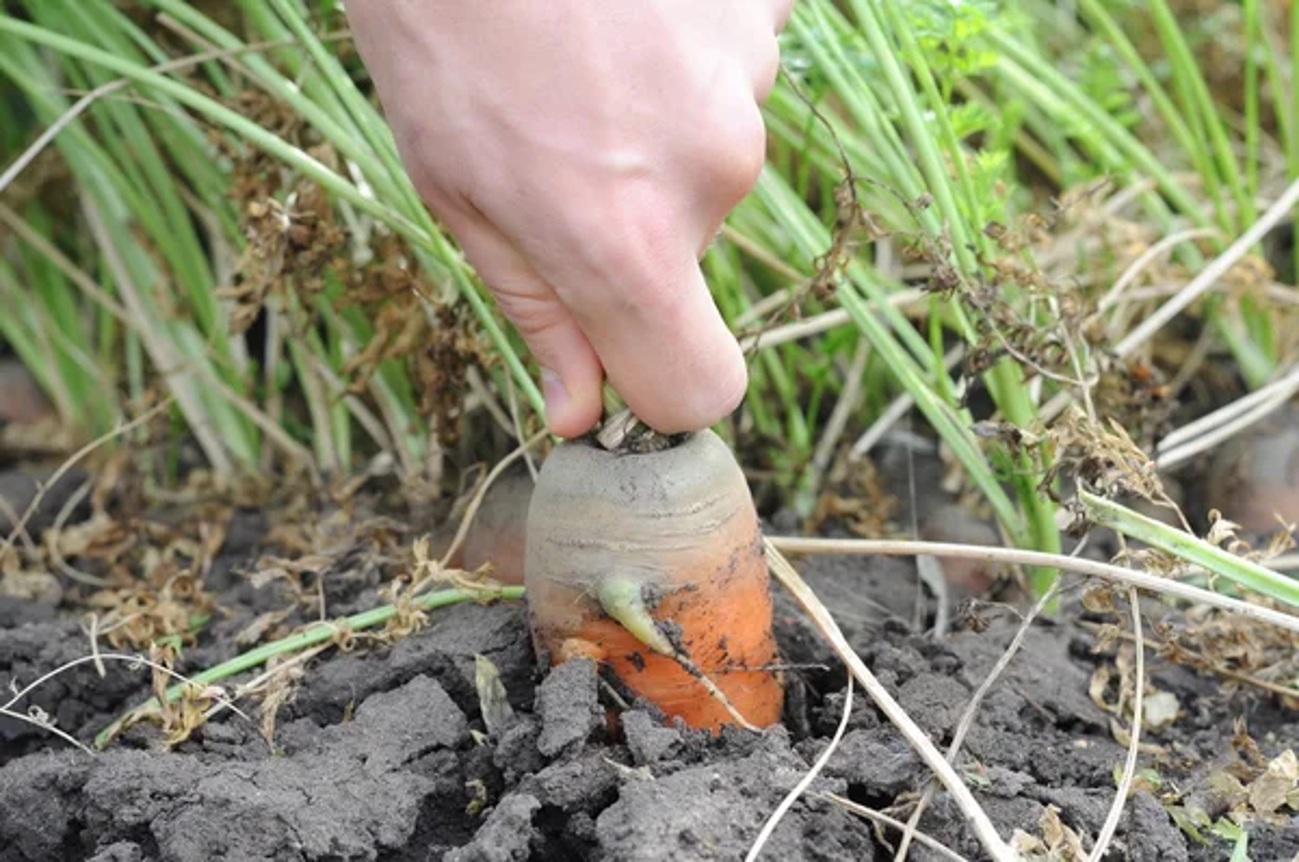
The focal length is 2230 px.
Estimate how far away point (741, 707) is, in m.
0.471
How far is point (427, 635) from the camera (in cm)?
49.3
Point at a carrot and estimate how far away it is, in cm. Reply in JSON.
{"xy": [657, 577], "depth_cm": 45.4}
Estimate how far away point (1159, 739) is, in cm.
49.6
